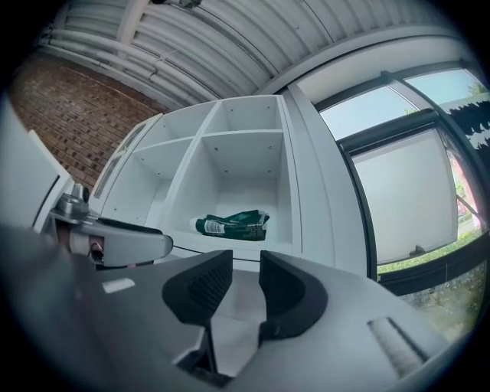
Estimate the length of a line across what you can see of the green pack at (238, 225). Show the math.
Real size ≈ 14.5 cm
Endpoints: (194, 225), (266, 225)
Apparent size = 266 - 194 = 72 px
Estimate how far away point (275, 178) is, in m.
0.496
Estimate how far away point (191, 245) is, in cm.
19.1
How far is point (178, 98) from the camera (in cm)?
94.0
